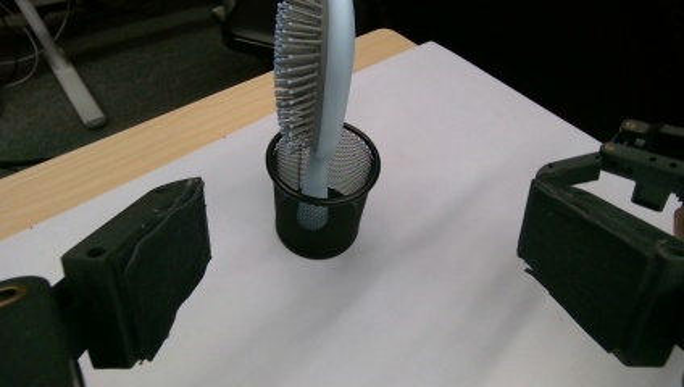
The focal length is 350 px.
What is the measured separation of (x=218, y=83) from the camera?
143.2 centimetres

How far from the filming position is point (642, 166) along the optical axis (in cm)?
21.4

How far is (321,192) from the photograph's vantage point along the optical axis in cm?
28.7

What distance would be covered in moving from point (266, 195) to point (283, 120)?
0.16 metres

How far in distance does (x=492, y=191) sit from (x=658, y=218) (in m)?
0.20

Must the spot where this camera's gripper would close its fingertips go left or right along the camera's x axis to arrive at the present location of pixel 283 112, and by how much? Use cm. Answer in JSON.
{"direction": "left", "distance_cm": 4.6}

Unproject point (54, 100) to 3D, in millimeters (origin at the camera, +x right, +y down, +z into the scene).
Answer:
(-1053, -341, 1272)

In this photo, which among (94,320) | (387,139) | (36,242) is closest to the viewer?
(94,320)

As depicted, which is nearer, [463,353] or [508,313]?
[463,353]

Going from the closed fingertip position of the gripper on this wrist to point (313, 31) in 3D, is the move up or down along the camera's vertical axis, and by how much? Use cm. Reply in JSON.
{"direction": "up", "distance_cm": 8.8}

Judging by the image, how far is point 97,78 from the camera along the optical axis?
4.492 ft

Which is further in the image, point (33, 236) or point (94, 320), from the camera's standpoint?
point (33, 236)

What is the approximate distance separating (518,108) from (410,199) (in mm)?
251

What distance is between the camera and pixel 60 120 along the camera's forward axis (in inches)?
48.18

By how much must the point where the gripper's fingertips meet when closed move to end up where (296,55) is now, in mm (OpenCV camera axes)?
(-35, -79, 83)

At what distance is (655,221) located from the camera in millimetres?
398

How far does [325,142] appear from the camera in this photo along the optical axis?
0.719 feet

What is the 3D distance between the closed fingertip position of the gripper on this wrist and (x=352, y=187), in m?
0.21

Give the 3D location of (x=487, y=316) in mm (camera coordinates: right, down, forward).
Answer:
(132, 111, 315)

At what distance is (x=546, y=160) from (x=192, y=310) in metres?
0.44

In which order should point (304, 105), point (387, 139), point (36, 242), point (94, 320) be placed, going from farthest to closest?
point (387, 139)
point (36, 242)
point (304, 105)
point (94, 320)

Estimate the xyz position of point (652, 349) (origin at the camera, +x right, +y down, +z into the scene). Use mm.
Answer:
(59, 30, 66)

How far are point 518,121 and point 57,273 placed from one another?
1.804 ft

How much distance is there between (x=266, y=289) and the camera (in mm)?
308

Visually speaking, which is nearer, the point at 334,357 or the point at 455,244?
the point at 334,357

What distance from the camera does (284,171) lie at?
12.22 inches

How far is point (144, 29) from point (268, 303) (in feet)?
5.74
